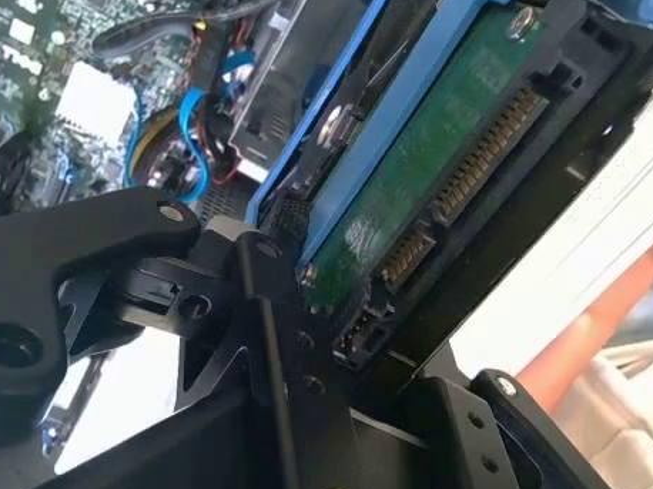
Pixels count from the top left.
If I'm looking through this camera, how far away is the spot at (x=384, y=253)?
10.5 cm.
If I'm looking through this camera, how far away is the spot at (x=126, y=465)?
6.3 cm.
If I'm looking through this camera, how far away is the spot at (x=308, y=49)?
25.7 cm.
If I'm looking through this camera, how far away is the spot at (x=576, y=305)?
53.1 cm.
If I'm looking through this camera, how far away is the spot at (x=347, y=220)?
12.3 cm.
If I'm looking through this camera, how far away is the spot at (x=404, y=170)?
11.0 cm.
